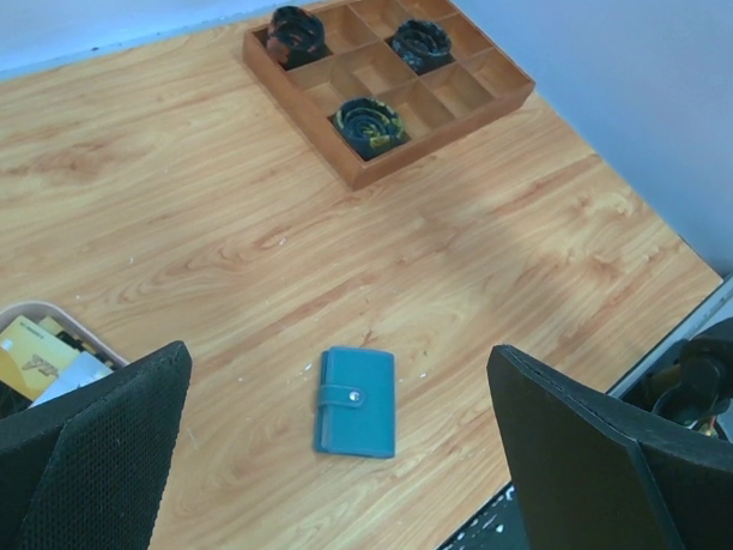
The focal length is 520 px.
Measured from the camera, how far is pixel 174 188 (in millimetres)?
593

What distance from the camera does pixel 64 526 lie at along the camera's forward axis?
0.256 ft

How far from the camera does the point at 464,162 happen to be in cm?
73.7

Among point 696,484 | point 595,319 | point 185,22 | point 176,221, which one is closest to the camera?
point 696,484

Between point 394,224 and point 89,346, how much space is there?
1.218ft

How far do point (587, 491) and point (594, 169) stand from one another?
80.2 cm

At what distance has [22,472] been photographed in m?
0.068

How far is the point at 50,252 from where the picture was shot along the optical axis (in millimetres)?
519

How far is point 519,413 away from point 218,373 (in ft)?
1.420

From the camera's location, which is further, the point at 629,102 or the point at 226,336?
the point at 629,102

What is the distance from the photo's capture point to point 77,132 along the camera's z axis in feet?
1.949

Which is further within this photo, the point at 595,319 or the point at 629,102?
the point at 629,102

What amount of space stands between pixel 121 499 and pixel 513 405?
89mm

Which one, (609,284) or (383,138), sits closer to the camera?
(383,138)

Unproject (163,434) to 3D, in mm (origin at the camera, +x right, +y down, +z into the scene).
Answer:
(-50, 39, 123)

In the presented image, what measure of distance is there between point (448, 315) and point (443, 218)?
13.8 centimetres

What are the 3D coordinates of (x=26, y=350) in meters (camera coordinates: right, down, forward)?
(-0.304, 0.067, 0.443)

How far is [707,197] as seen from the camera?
800mm

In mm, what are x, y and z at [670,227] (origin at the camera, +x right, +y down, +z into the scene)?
(452, -71, 790)

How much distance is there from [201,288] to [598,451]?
50.8 centimetres

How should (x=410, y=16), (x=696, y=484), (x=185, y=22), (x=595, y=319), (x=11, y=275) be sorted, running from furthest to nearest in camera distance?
(x=410, y=16) > (x=185, y=22) > (x=595, y=319) > (x=11, y=275) > (x=696, y=484)

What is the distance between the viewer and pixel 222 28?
0.739 metres

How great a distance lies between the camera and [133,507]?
105 millimetres
